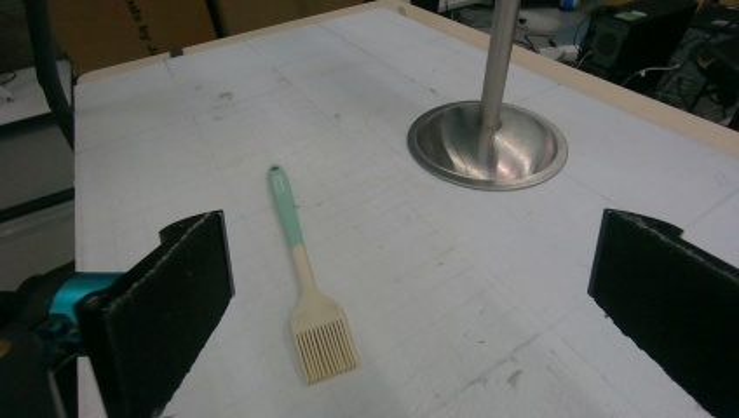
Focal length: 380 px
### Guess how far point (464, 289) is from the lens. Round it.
I'd say 0.24 m.

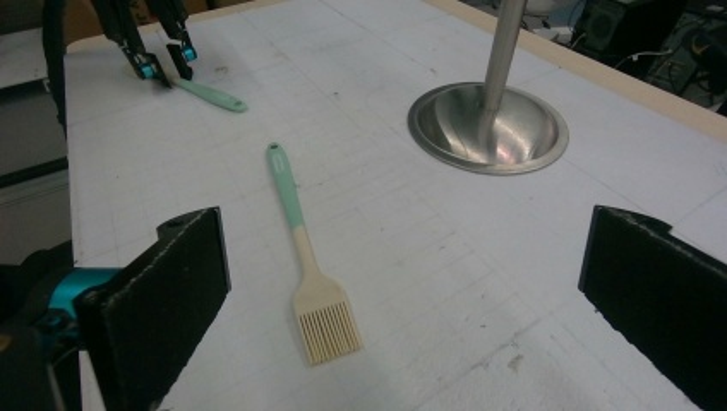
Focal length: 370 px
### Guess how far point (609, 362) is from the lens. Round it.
I'd say 0.20 m.

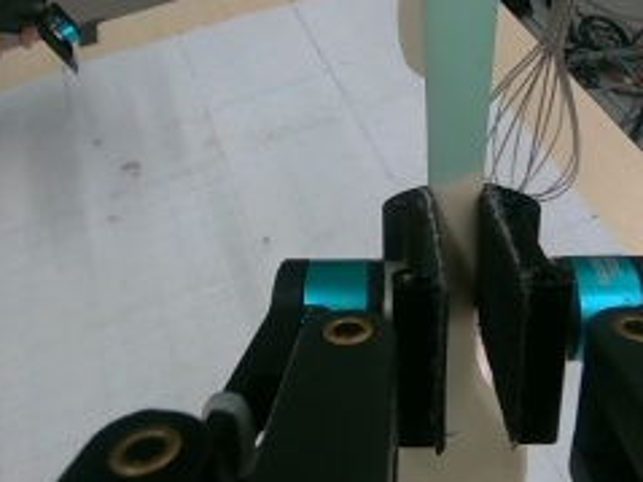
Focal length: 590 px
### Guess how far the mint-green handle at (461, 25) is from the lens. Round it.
I'd say 0.08 m.

